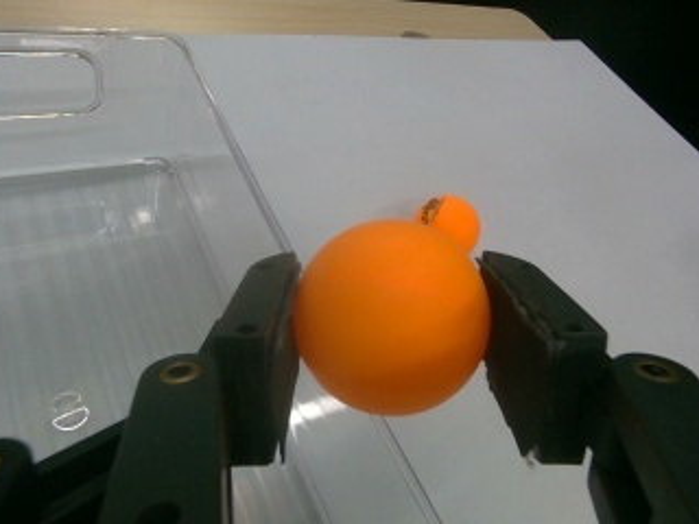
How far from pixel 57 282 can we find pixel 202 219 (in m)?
0.075

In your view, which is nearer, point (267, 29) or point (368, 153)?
point (368, 153)

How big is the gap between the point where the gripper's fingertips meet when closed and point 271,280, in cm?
3.2

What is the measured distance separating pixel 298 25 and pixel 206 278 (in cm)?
29.3

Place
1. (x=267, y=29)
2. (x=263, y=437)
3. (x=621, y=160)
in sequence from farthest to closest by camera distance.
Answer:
(x=621, y=160) → (x=267, y=29) → (x=263, y=437)

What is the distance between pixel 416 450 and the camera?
0.725ft

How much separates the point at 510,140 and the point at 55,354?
1.195 ft

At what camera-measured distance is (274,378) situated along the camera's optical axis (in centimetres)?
7.5

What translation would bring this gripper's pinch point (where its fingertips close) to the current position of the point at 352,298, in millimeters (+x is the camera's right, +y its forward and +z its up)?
(-7, -31, 1)

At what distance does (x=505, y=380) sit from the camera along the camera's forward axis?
85mm

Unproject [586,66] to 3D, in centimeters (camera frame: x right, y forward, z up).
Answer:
(27.7, 55.5, 22.9)

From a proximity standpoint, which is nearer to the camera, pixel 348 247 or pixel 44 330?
pixel 348 247

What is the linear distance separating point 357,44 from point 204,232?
0.248 meters

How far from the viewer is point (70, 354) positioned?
0.192 meters

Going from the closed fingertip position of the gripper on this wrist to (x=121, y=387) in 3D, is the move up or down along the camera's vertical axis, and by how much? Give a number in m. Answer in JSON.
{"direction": "down", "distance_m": 0.044}

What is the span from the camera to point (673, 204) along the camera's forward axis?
0.444 meters

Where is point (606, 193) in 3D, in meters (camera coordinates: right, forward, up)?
(0.223, 0.414, 0.060)

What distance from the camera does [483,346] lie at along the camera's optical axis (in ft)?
0.287

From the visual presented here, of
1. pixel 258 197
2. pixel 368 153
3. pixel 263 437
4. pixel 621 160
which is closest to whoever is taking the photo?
pixel 263 437

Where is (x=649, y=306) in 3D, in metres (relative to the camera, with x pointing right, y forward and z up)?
(0.218, 0.344, -0.033)

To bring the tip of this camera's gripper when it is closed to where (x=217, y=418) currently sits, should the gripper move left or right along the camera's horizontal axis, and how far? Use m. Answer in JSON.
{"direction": "left", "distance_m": 0.025}

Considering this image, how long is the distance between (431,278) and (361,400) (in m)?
0.025

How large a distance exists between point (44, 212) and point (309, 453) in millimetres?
166

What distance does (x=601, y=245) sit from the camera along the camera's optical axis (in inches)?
14.44

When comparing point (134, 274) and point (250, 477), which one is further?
point (134, 274)

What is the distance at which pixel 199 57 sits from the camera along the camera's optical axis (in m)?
0.326

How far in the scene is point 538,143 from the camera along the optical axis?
1.382 feet
